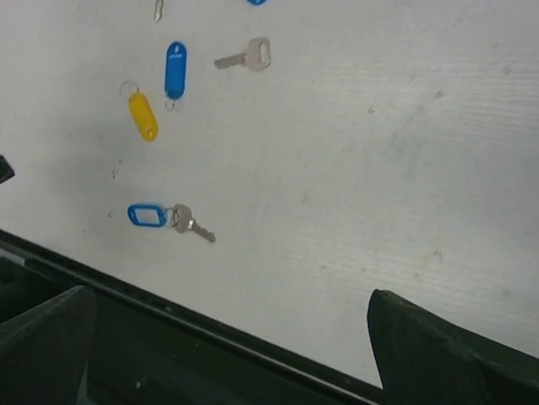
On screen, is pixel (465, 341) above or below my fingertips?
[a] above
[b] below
[b]
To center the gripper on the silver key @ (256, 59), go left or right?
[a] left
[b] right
[b]
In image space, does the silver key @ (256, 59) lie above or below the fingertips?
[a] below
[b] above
[b]
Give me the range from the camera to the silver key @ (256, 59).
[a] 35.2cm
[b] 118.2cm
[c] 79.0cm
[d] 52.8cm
[a]
